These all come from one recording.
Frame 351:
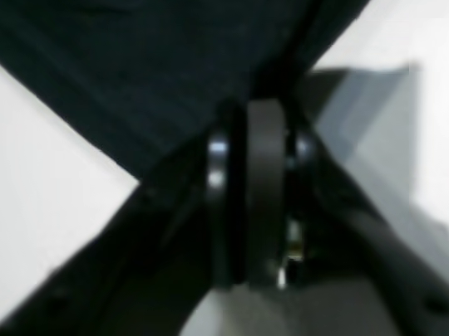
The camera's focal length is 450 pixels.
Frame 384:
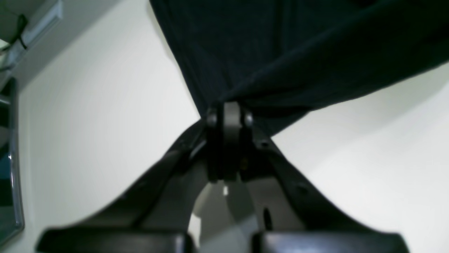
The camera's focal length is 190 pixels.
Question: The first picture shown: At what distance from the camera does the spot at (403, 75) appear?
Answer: It's 12 cm away.

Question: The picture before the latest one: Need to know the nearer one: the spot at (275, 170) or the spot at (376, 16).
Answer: The spot at (275, 170) is nearer.

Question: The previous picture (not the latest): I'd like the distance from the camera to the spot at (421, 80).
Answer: The depth is 12 cm.

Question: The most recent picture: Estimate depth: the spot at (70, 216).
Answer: 27 cm or so.

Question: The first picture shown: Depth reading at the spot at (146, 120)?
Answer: I'd say 15 cm.

